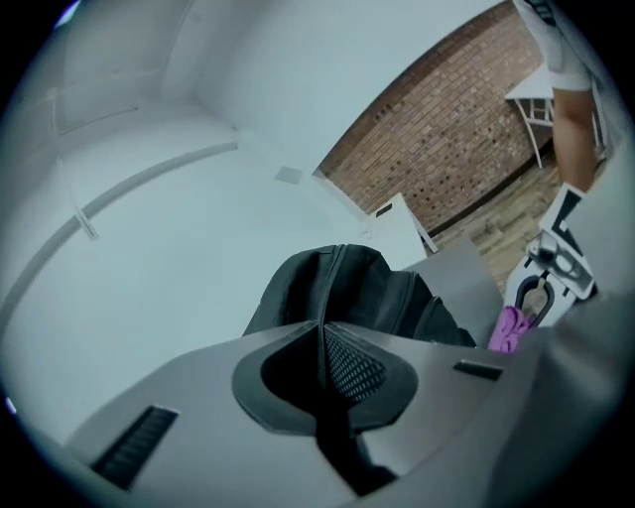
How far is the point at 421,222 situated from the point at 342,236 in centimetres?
90.9

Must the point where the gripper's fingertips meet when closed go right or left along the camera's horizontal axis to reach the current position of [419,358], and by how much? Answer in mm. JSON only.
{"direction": "right", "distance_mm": 38}

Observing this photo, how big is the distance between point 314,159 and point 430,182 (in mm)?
1113

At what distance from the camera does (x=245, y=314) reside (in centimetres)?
59.0

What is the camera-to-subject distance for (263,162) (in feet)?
4.016

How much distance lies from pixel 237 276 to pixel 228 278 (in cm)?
4.3

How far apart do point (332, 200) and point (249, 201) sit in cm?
76.9

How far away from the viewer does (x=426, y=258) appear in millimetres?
582

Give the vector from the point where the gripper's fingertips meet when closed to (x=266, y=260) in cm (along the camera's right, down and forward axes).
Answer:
(-28.3, 1.3, 67.9)

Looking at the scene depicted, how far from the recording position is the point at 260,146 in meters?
1.164

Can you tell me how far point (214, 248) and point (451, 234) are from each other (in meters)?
2.010

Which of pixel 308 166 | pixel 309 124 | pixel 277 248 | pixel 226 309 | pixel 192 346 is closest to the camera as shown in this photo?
pixel 192 346

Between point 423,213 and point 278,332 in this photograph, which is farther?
point 423,213

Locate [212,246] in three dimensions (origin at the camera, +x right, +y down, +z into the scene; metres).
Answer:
(-0.506, -0.008, 0.642)

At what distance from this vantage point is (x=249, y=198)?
92.9 centimetres

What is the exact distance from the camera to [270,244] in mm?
854

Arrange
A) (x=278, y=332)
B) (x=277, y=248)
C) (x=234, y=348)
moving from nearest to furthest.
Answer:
(x=234, y=348) → (x=278, y=332) → (x=277, y=248)

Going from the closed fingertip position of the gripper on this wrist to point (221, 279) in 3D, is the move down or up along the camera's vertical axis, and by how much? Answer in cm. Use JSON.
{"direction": "down", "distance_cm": 8.7}

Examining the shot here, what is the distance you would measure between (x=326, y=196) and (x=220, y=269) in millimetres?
1099

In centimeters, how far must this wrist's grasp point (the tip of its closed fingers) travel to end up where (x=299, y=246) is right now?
88.1

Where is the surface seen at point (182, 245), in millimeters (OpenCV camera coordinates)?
(-616, -12, 547)

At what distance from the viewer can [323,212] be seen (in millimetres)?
1370

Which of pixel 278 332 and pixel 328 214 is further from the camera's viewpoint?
pixel 328 214

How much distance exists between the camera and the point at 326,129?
104.8 cm

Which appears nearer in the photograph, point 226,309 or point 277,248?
point 226,309

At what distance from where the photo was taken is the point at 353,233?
1376 mm

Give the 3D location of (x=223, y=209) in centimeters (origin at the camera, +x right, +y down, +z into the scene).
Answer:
(-54.0, -22.3, 77.3)
